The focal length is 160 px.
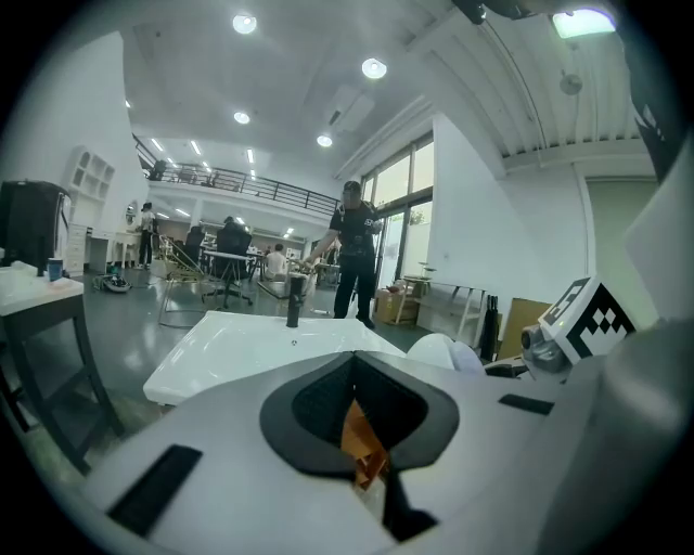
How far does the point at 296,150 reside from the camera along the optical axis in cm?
523.1

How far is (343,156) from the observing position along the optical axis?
5.415 m

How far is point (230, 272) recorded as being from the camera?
5.365ft

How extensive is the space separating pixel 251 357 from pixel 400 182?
4883 mm

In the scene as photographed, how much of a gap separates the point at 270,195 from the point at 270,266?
11.633 feet

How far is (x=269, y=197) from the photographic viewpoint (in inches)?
208.66

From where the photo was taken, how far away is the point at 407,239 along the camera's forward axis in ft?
12.001

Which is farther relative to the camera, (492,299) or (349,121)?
(349,121)

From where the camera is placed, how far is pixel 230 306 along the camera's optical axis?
1821 mm

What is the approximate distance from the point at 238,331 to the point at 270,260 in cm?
351.4

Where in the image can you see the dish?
(451, 351)

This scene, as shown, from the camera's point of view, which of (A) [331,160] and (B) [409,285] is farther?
(A) [331,160]

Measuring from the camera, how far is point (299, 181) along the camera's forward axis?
5.931 metres

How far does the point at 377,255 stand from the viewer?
4.540 m

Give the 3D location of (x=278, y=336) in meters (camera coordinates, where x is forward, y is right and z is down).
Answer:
(0.472, -0.221, 0.194)

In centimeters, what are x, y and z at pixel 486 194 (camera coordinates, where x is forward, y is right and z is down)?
(186.6, 204.5, -119.3)

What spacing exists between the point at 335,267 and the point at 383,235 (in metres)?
1.676
